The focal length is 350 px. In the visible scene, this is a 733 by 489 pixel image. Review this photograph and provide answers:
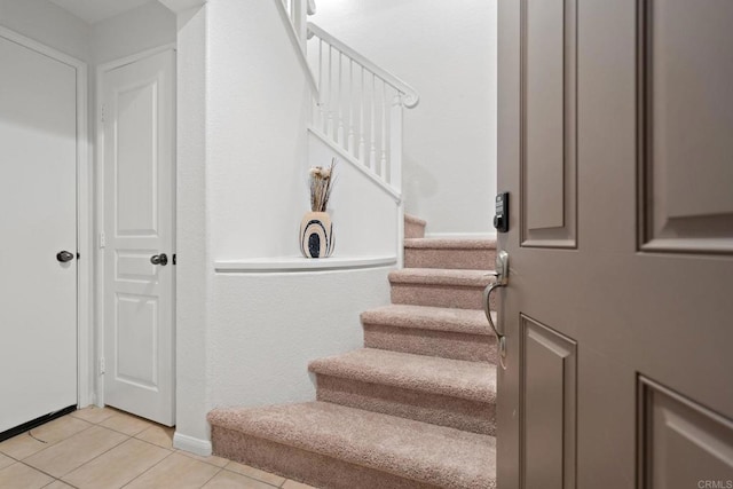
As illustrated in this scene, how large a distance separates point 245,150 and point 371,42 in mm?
2435

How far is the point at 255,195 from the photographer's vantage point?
188 centimetres

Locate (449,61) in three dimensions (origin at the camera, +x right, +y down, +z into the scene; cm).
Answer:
(78, -172, 329)

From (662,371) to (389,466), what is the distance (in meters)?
1.16

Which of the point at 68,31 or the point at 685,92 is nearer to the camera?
the point at 685,92

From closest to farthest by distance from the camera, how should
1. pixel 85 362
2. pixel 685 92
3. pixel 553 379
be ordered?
pixel 685 92
pixel 553 379
pixel 85 362

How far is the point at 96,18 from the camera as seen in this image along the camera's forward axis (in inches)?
84.0

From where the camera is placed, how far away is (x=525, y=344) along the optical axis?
0.74 m

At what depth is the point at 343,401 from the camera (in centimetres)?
172

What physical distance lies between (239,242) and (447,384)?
1.19 metres

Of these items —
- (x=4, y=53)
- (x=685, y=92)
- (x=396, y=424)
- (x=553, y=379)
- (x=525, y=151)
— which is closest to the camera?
(x=685, y=92)

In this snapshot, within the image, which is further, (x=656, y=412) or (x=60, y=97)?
(x=60, y=97)

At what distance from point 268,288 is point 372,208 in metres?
0.97

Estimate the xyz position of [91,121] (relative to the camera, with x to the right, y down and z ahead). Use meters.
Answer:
(-1.71, -0.76, 2.17)

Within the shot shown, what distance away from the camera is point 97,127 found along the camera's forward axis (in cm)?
215

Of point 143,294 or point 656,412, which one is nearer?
point 656,412

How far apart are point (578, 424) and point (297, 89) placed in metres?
2.31

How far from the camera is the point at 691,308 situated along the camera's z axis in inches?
12.6

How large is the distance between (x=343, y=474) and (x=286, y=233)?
4.32 ft

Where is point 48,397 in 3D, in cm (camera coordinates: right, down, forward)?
(-178, 86, 196)

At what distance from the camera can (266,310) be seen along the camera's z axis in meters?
1.68

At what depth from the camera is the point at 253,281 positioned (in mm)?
1661

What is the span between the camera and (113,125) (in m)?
2.10
